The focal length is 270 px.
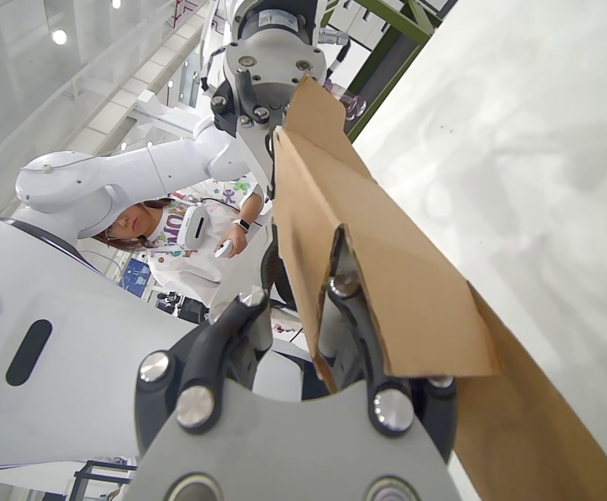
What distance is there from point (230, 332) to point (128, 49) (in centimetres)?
713.5

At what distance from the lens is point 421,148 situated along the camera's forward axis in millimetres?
370

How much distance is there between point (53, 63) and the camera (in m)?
3.549

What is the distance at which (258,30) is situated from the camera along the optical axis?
17.4 centimetres

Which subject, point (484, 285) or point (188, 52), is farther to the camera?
point (188, 52)

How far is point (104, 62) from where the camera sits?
4.370 meters

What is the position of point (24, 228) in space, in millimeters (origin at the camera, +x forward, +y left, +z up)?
(325, 374, 27)

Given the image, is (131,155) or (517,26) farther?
(131,155)

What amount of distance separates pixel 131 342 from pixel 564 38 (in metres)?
0.604

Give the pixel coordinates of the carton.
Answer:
(402, 287)

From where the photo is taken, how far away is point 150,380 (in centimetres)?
6.9

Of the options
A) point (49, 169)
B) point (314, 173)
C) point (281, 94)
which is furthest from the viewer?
point (49, 169)

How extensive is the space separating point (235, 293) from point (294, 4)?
0.218 metres

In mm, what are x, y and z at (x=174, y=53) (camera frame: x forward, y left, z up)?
(5157, 2865, 4286)

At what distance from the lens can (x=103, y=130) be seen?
15.196ft

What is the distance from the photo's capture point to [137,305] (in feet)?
1.302

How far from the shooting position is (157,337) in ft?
1.311

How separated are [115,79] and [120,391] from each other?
677.9 cm
